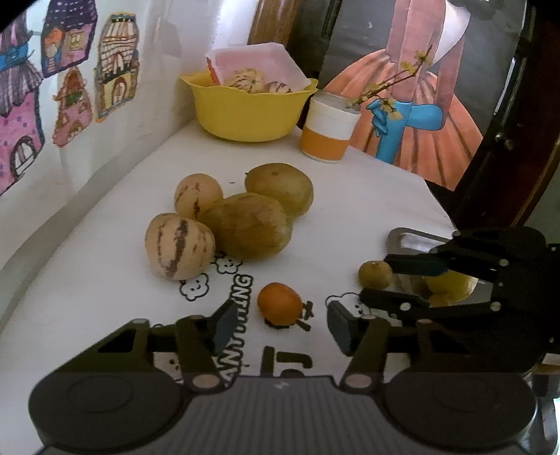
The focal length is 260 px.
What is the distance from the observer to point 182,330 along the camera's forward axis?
0.092m

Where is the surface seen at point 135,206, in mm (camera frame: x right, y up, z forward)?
(-140, 36, 220)

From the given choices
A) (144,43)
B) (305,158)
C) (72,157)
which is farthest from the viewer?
(305,158)

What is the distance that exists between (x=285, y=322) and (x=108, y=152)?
0.223m

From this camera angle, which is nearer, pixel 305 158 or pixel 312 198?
pixel 312 198

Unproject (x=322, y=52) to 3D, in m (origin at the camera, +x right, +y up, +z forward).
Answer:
(0.107, 0.509, 0.549)

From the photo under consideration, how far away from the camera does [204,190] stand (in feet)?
0.680

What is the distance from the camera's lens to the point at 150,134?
288 millimetres

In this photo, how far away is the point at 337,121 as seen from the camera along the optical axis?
34.9 cm

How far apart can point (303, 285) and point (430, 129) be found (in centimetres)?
74.2

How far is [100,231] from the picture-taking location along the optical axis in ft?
0.607

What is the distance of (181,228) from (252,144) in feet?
0.898

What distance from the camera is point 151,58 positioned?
0.702 ft

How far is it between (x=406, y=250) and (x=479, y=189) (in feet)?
2.562

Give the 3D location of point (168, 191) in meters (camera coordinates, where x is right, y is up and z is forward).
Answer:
(-0.119, 0.054, 0.249)

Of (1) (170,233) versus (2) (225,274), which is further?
(2) (225,274)

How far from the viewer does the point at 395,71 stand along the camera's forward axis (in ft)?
1.823

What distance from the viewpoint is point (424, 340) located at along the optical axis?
0.245 feet

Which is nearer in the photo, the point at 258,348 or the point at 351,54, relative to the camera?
the point at 258,348

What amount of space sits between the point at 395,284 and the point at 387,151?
25.02 inches

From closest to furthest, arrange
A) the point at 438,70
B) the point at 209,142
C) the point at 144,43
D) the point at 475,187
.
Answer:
the point at 144,43 → the point at 209,142 → the point at 438,70 → the point at 475,187

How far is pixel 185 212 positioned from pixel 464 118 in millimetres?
860

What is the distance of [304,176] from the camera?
23.8cm
